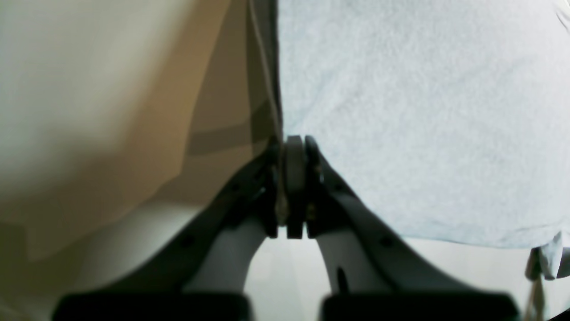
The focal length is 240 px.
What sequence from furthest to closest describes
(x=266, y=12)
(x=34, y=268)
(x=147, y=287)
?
1. (x=266, y=12)
2. (x=34, y=268)
3. (x=147, y=287)

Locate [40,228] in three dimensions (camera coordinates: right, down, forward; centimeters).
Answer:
(-12.4, 3.3, 11.8)

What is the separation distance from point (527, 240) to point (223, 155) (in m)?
0.351

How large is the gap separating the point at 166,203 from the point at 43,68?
0.094 m

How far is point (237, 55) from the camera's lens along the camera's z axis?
0.537 feet

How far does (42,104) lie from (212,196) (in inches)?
3.87

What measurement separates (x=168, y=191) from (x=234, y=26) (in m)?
0.117

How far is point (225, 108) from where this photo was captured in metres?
0.158

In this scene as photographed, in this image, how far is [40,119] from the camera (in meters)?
0.122

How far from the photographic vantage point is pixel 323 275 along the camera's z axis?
17.4cm

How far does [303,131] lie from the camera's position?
6.74 inches

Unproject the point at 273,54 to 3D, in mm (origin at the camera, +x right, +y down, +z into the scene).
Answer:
(-11, -75, 166)

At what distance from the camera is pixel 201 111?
0.152 m

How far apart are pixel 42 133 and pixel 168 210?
72 millimetres

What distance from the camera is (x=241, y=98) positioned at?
162 mm

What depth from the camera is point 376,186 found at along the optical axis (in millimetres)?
198

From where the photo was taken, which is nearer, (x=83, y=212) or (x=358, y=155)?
(x=83, y=212)

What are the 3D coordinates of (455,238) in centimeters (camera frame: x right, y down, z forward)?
(15.7, 7.1, 22.8)

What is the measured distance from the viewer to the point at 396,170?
0.204 m

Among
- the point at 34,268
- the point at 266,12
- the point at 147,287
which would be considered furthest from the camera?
the point at 266,12

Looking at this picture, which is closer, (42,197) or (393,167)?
(42,197)

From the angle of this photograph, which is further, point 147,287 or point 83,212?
point 83,212

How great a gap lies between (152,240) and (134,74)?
0.096 meters
